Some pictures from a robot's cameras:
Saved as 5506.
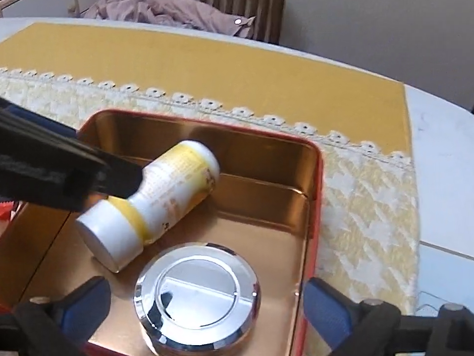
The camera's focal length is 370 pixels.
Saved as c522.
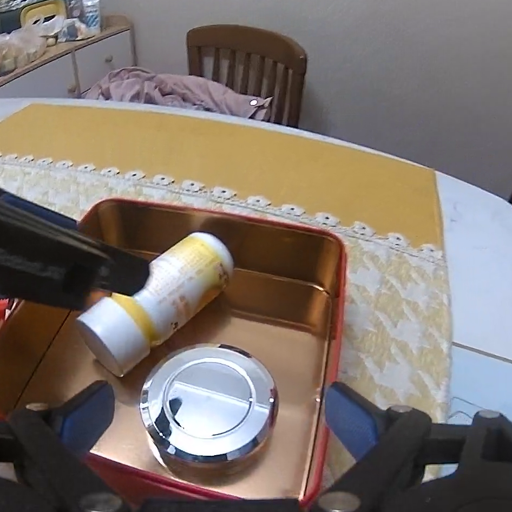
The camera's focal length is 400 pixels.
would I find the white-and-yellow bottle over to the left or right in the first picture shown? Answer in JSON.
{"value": "left"}
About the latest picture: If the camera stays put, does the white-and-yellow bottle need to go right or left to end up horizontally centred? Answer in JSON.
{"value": "right"}
